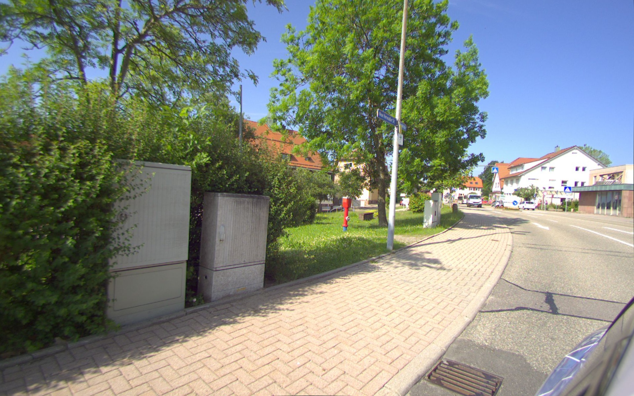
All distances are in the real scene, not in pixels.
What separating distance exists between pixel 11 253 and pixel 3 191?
450 millimetres

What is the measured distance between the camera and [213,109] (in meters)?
4.60

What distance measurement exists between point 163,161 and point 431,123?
37.8 feet

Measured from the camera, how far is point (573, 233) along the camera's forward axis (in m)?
13.7

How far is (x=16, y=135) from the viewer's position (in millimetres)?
2529

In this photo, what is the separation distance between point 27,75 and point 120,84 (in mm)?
891

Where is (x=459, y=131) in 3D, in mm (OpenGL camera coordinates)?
(6574, 2713, -14678)

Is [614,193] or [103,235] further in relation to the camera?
[614,193]

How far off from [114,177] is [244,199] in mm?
1557

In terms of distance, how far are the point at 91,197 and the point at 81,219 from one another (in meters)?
0.21

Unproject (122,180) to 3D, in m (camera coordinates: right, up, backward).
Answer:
(-1.67, 0.12, -2.86)

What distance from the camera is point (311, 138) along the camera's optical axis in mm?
13927

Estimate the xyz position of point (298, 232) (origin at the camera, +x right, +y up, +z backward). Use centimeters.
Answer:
(-52, -133, -1188)

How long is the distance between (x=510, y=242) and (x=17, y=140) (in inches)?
445

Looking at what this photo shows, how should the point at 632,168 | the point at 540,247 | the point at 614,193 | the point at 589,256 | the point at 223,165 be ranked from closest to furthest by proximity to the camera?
the point at 223,165, the point at 589,256, the point at 540,247, the point at 614,193, the point at 632,168

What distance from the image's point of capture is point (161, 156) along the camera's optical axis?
139 inches

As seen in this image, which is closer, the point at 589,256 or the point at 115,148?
the point at 115,148

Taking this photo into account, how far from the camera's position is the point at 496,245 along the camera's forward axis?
934 centimetres

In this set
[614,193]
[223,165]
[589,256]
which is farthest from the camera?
[614,193]

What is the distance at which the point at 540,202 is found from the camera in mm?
67336

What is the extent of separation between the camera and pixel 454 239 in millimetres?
9975

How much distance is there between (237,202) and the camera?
12.8ft

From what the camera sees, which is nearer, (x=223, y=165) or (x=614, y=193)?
(x=223, y=165)
